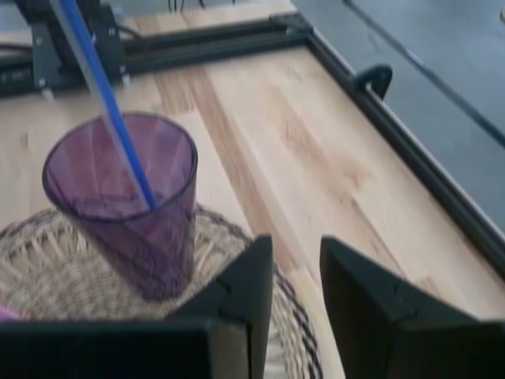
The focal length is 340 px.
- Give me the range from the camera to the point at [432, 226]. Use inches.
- ~15 in
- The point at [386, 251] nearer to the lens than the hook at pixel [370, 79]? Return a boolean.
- True
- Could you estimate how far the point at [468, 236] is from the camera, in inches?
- ~14 in
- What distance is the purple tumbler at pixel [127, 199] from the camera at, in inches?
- ~11 in
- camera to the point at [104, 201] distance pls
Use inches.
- ~10 in
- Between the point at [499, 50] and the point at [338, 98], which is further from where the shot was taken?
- The point at [499, 50]
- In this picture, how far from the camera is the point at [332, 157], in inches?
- ~17 in
